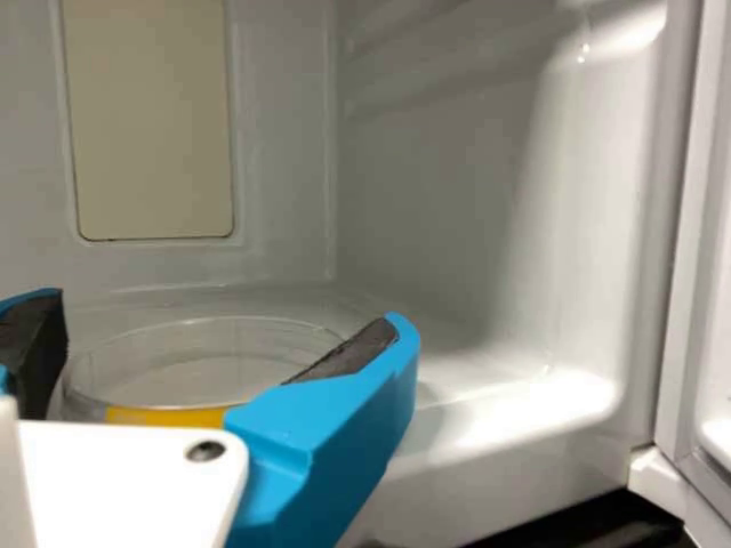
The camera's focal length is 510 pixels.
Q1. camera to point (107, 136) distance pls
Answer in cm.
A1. Roughly 31.2 cm.

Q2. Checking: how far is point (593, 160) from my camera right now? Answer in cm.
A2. Around 19.2 cm.

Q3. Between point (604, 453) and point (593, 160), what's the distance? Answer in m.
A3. The distance is about 0.106 m.

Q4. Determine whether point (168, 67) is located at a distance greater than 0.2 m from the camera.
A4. Yes.

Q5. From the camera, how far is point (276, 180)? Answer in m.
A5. Point (276, 180) sits about 0.359 m away.

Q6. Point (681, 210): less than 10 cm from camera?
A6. No.

